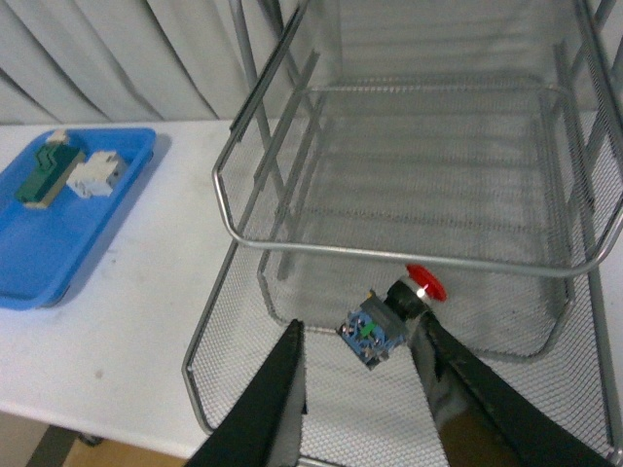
Please report the distance between the lens and the spot at pixel (219, 438).
=> 6.3 cm
Which one is more distant from the lens: the spot at pixel (135, 58) or the spot at pixel (158, 377)?
=> the spot at pixel (135, 58)
the spot at pixel (300, 420) or the spot at pixel (125, 425) nearer to camera
=> the spot at pixel (300, 420)
